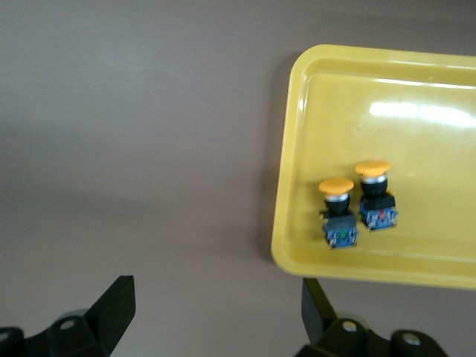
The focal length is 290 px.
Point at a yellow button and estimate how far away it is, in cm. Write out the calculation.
Pixel: (332, 186)
Edge pixels: (319, 186), (353, 186)
Size in pixels = 353 - 319 = 34 px
Physical size ≈ 3.8 cm
Depth = focal length · physical size / size in pixels = 290 · 3.8 / 34 = 32.4 cm
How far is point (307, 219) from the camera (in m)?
0.37
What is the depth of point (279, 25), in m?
0.33
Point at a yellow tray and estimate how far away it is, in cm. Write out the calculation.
Pixel: (362, 104)
Edge pixels: (372, 280), (390, 51)
Size in pixels = √((390 - 372)² + (280 - 51)²) = 230 px
Physical size ≈ 26.6 cm
Depth = focal length · physical size / size in pixels = 290 · 26.6 / 230 = 33.5 cm
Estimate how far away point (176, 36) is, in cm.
33.0
